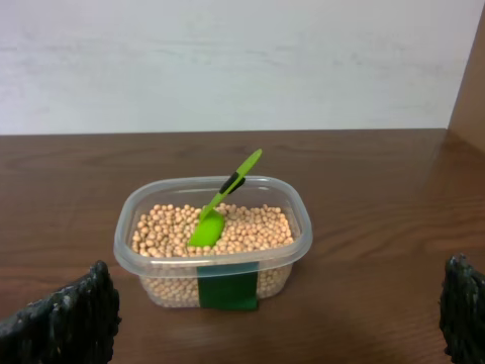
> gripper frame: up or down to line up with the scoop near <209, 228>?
You'd move down.
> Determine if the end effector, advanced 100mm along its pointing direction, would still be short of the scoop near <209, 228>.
yes
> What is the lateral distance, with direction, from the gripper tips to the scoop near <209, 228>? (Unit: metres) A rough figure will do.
Close to 0.06m to the left.
